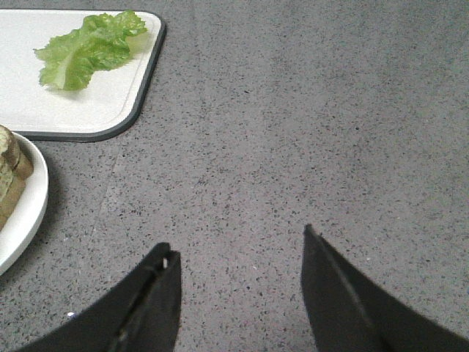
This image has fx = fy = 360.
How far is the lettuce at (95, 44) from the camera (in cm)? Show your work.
Actual span ~ 13.8 cm
Edges: (39, 79), (140, 18)
Span in pixels = sqrt((140 - 39)**2 + (79 - 18)**2) = 118 px
Distance = focal length * actual span / span in pixels = 360 * 13.8 / 118 = 42.1 cm
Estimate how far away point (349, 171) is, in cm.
32.9
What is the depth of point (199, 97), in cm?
39.8
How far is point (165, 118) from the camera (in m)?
0.38
